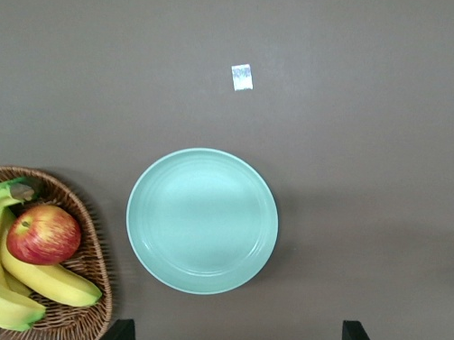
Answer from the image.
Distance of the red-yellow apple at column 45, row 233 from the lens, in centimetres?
41 cm
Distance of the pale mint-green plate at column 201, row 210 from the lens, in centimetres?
48 cm
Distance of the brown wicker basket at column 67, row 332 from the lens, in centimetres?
49 cm
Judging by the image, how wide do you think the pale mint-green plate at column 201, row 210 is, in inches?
8 in
